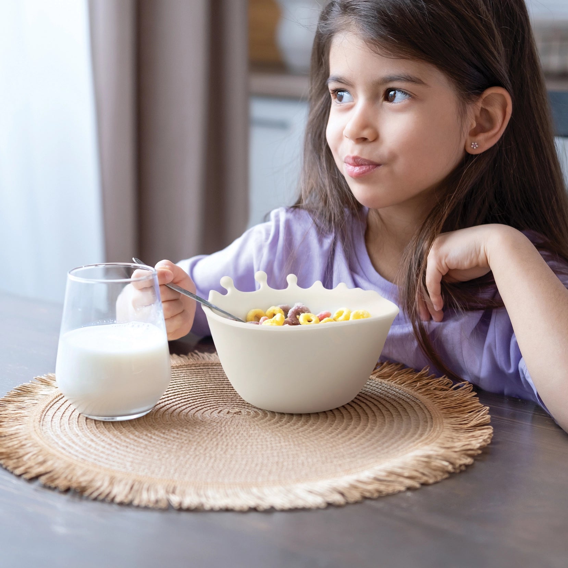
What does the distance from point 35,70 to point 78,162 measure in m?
0.29

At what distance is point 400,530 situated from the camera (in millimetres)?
495

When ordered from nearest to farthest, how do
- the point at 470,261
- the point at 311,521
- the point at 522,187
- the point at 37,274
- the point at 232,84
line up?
1. the point at 311,521
2. the point at 470,261
3. the point at 522,187
4. the point at 37,274
5. the point at 232,84

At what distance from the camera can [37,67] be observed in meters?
1.87

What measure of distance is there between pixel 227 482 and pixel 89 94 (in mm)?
1678

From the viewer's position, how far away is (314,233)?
1.20 meters

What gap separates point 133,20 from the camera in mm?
2021

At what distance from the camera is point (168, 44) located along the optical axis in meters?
2.15

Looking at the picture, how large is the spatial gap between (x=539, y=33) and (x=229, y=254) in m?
1.69

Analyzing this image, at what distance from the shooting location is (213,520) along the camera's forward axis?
1.64 ft

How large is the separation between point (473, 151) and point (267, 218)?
0.45 meters

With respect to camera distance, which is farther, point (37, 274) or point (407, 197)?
point (37, 274)

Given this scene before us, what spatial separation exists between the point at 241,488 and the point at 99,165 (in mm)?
1642

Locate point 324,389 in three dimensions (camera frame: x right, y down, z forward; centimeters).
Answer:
(4, 11, 70)

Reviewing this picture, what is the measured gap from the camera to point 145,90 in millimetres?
2180

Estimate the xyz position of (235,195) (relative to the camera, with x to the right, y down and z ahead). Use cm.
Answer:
(-18, -34, 248)

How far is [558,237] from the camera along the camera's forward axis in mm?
1082

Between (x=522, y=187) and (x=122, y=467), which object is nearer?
(x=122, y=467)

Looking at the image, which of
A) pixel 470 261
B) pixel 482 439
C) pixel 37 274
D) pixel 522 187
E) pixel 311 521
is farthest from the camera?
pixel 37 274

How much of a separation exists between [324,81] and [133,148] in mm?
1080

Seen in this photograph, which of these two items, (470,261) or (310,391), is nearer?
(310,391)

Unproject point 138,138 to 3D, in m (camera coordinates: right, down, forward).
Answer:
(-0.49, -0.49, 2.21)

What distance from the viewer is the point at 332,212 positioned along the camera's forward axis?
3.89 feet
